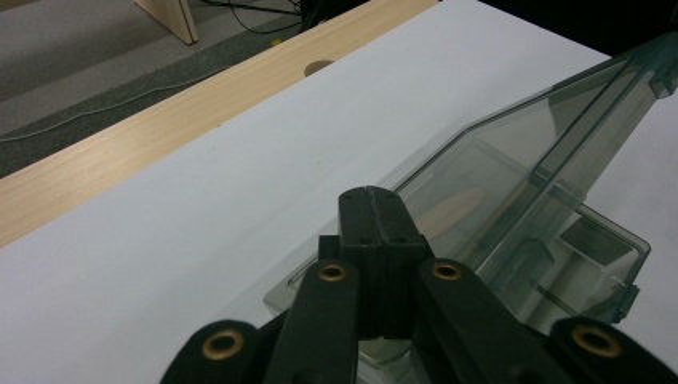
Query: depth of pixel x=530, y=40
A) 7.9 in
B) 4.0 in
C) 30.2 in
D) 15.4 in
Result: D
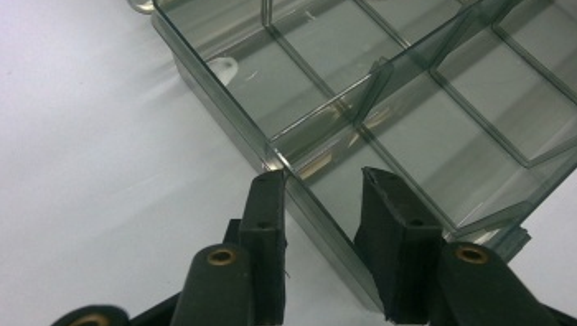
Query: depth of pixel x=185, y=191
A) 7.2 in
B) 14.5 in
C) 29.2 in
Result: A
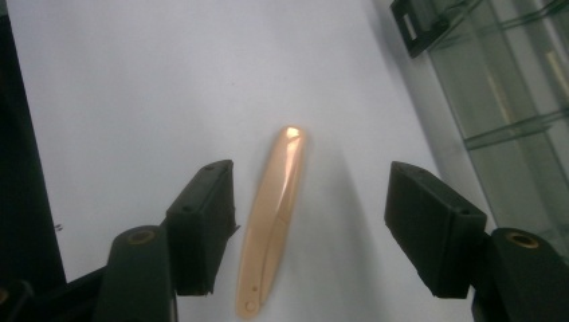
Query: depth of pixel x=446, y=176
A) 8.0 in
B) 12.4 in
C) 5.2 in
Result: C
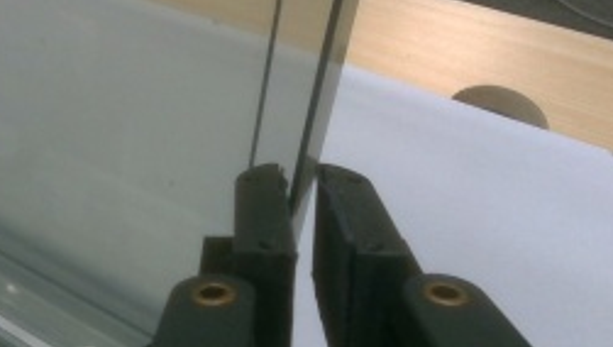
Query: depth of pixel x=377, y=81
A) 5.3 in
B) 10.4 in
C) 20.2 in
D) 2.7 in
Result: B
